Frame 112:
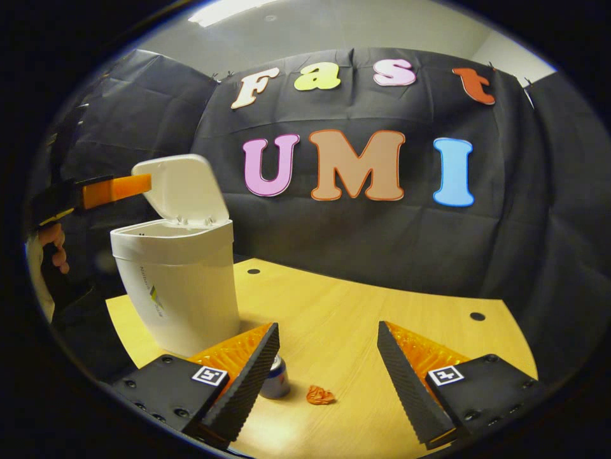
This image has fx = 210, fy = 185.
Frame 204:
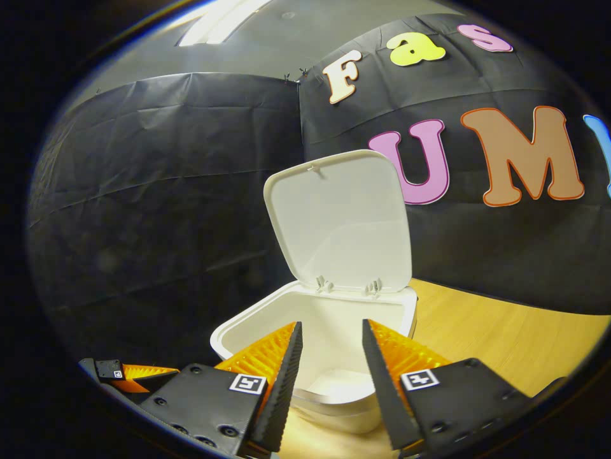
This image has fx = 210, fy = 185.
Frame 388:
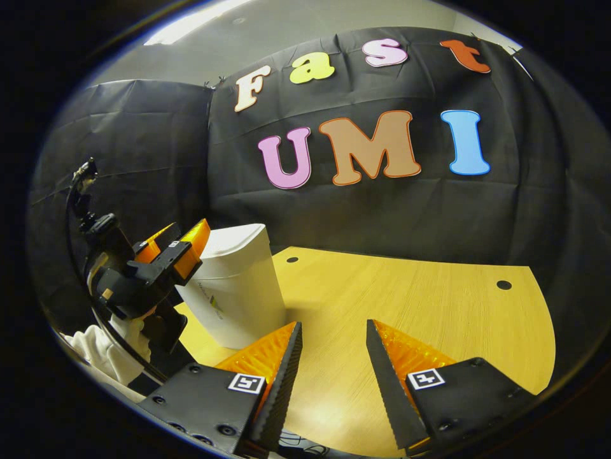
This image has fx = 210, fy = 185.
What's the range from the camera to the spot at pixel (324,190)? Maybe 33.1 inches.
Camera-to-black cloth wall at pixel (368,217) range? 30.5 inches or so.
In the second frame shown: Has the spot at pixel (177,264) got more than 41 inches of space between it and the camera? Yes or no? No
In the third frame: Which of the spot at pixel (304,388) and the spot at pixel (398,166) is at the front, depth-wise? The spot at pixel (304,388) sits closer.
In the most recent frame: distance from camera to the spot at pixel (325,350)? Roughly 13.7 inches from the viewpoint.
